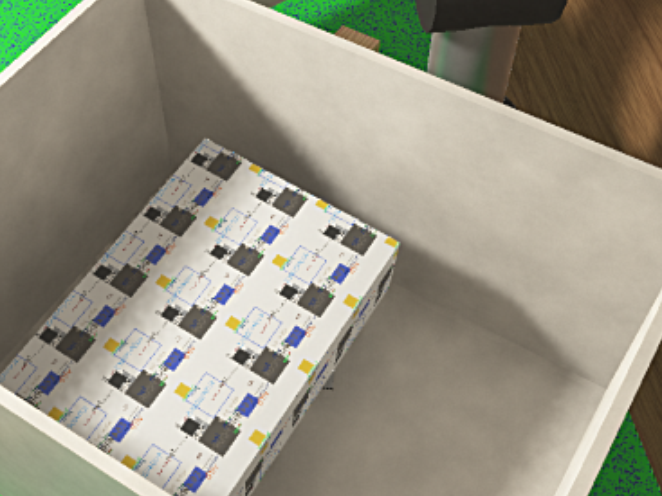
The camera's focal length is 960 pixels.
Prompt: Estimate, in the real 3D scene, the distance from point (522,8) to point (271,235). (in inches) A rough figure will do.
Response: around 9 in

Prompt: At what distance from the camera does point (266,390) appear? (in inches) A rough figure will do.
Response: around 23 in

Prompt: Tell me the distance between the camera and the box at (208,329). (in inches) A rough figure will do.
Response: around 23 in

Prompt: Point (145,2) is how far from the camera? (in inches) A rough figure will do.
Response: around 26 in

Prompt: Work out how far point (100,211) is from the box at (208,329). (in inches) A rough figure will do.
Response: around 7 in

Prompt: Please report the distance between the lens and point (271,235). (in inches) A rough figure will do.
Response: around 25 in

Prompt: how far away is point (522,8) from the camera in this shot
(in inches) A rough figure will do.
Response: around 26 in

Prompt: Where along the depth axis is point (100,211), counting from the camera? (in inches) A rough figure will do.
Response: around 29 in

